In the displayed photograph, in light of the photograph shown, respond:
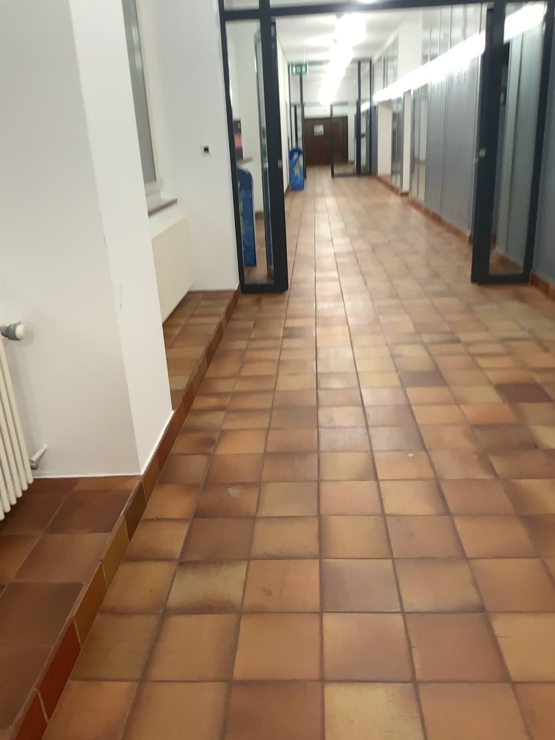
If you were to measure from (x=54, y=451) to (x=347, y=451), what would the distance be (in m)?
1.25

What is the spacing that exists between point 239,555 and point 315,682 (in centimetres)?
59

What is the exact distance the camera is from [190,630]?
1.82 m

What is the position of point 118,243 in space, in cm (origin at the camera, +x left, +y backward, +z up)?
(58, -226, 44)

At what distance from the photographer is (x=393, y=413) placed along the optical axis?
10.1 feet

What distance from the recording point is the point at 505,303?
4805 millimetres

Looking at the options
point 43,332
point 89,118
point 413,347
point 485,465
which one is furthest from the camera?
point 413,347

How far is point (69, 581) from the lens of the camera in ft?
6.14

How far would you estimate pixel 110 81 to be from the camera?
7.22 feet

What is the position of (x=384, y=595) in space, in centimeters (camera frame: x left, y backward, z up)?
(-34, -190, -73)

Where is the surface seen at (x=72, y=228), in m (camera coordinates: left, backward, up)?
(0.72, -2.16, 0.47)

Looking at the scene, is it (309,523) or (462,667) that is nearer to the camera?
(462,667)

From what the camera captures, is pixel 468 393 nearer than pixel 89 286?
No

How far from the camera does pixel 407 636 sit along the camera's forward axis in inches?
68.8

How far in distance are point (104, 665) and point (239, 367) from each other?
2277mm

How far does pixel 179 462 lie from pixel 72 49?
5.51 feet

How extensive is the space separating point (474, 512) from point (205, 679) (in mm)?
1155

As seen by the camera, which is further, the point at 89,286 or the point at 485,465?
the point at 485,465

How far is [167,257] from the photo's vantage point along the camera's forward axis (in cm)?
445

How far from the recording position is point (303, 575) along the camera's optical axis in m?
2.01

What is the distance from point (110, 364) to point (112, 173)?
0.70 meters

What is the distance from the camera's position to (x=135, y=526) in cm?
233

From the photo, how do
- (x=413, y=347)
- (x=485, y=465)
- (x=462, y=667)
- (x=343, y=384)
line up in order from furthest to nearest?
(x=413, y=347) > (x=343, y=384) > (x=485, y=465) > (x=462, y=667)
